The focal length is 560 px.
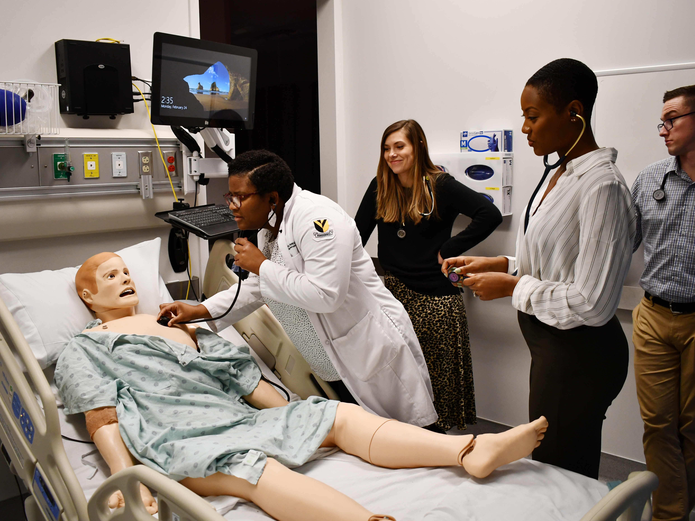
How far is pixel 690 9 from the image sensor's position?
7.59 feet

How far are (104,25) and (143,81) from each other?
30 cm

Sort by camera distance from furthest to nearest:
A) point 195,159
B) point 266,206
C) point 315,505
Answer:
point 195,159 > point 266,206 > point 315,505

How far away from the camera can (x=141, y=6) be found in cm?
264

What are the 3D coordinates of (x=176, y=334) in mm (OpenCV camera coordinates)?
(-645, 279, 2105)

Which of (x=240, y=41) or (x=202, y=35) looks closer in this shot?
(x=202, y=35)

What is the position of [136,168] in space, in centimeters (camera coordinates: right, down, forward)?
(-97, -42, 256)

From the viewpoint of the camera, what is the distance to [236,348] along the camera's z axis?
2.13m

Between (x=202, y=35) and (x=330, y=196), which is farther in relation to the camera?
(x=202, y=35)

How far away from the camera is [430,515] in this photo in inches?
54.0

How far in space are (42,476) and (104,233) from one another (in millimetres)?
1310

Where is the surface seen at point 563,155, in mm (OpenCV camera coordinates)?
(564, -274, 1471)

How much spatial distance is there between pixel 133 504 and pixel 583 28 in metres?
2.59

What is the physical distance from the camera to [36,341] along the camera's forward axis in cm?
203

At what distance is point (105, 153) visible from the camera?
2.46m

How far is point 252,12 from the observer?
490 centimetres

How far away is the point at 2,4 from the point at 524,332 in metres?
2.35

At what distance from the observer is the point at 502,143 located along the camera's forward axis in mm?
2796

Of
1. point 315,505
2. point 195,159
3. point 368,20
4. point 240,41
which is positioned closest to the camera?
point 315,505

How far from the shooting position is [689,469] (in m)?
2.19

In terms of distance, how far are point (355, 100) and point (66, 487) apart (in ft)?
8.77

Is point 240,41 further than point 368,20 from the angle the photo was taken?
Yes

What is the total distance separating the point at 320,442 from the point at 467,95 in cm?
205
